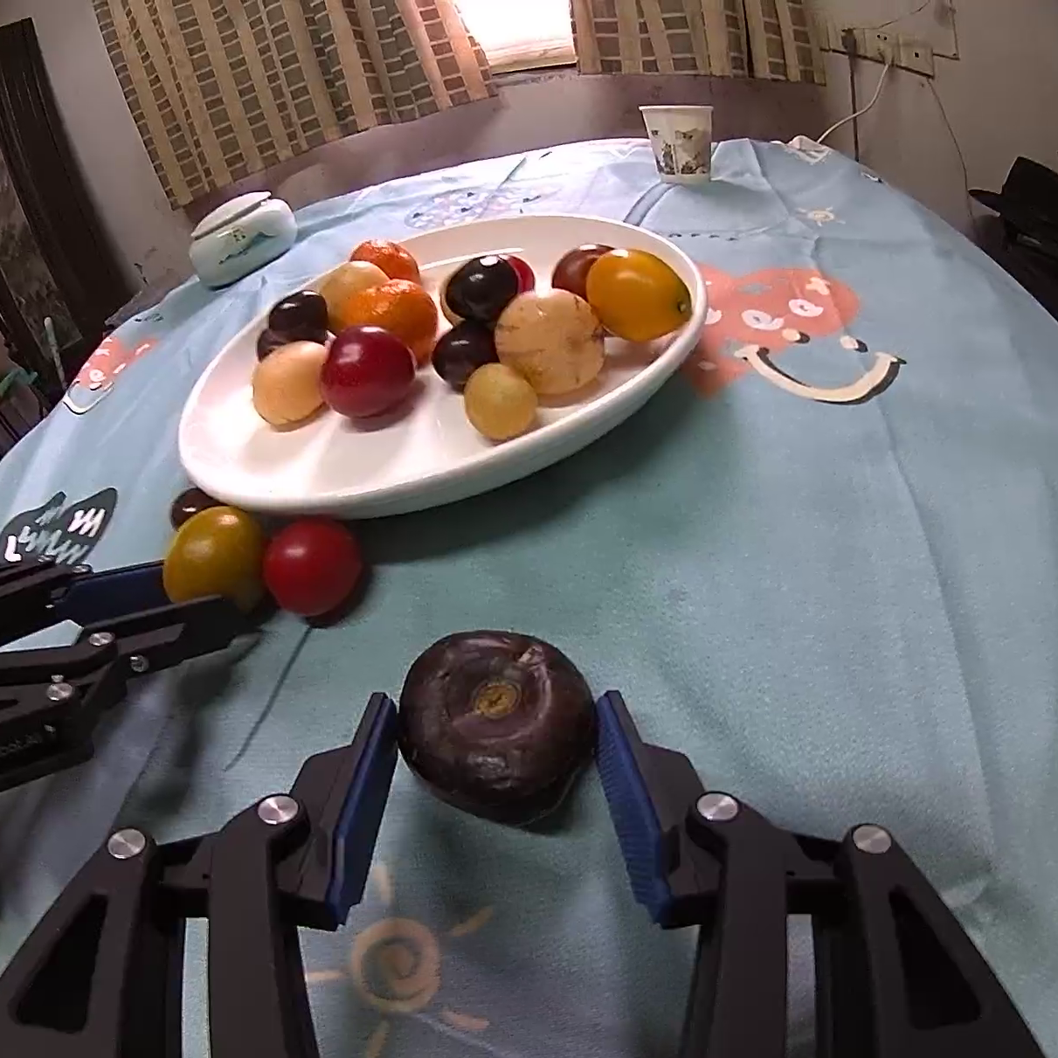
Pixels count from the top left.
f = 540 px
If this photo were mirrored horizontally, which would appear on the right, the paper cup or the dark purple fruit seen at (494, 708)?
The dark purple fruit

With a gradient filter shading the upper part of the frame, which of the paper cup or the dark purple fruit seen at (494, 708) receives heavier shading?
The paper cup

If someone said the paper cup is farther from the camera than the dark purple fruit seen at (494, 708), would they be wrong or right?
Right

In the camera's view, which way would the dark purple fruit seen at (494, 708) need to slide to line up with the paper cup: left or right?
Right

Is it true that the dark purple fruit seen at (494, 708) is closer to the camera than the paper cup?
Yes

